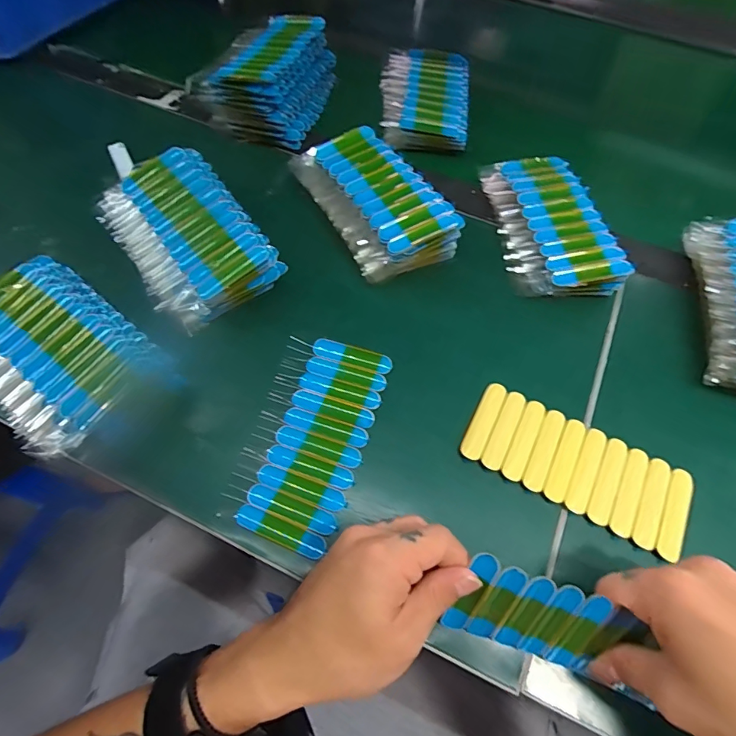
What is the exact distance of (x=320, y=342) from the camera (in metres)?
0.360

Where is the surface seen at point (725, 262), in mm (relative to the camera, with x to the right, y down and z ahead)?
(292, -86, 372)

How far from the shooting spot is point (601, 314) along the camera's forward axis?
386 millimetres

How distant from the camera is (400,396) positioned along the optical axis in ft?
1.137

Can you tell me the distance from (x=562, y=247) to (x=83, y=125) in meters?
0.600

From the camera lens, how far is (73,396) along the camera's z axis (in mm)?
307

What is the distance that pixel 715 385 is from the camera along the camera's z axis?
341mm

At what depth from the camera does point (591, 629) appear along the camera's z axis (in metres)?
0.245

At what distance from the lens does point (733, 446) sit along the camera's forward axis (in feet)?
1.103

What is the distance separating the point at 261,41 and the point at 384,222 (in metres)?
0.289

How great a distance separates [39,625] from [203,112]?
997 mm

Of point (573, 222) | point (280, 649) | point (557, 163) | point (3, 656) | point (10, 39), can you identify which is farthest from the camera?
point (3, 656)

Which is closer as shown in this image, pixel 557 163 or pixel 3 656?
pixel 557 163

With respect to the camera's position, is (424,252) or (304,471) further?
(424,252)

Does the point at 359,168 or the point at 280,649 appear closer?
the point at 280,649

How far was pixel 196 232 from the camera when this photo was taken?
0.375 m

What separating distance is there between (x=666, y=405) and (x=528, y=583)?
197 millimetres

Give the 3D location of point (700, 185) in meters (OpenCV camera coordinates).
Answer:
(1.212, -0.666, 1.661)

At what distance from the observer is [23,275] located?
1.128ft

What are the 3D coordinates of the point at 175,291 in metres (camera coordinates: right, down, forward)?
(-0.152, -0.060, 0.360)

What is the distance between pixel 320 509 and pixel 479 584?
113mm

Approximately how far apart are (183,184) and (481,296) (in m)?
0.275

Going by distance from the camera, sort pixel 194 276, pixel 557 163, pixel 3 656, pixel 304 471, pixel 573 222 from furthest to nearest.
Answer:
pixel 3 656
pixel 557 163
pixel 573 222
pixel 194 276
pixel 304 471
